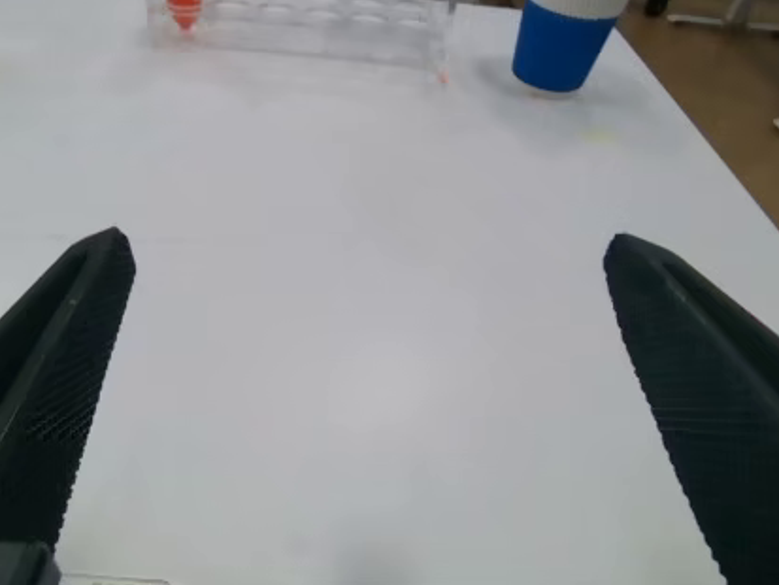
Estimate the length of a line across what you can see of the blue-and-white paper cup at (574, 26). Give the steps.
Physical span ≈ 6.5 cm
Endpoints: (523, 13), (609, 35)
Apparent span = √((609 - 523)² + (35 - 13)²) = 89 px
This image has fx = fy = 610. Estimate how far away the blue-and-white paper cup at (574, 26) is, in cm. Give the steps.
Depth = focal length · physical span / apparent span = 610 · 6.5 / 89 = 44.6 cm
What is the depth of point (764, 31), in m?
2.746
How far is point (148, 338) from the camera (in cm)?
28.7
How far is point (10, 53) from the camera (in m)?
0.472
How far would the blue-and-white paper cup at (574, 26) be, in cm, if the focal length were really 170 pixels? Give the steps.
Depth = focal length · physical span / apparent span = 170 · 6.5 / 89 = 12.4 cm
